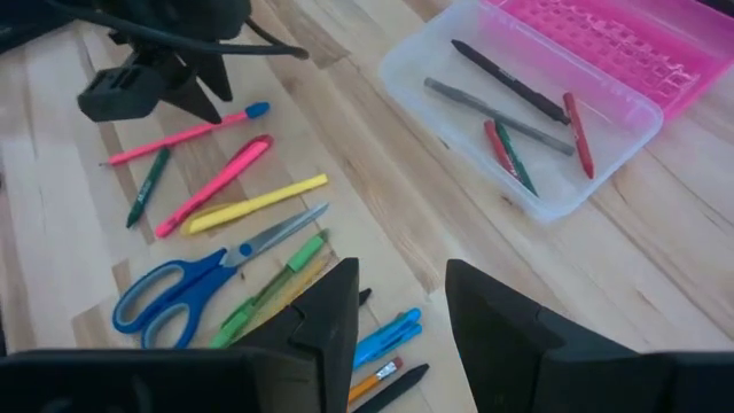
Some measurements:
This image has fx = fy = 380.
1. Is the black pen seen at (539,101) lost if only the left half of the frame is kept?
(A) yes (B) no
(A) yes
2. If this photo were flipped upside down, would the teal pen seen at (156,170) appear above the black pen seen at (539,101)?
(A) no (B) yes
(B) yes
3. Shove the teal pen seen at (156,170) away from the black pen seen at (539,101): does it go right or left in this picture?
(A) left (B) right
(A) left
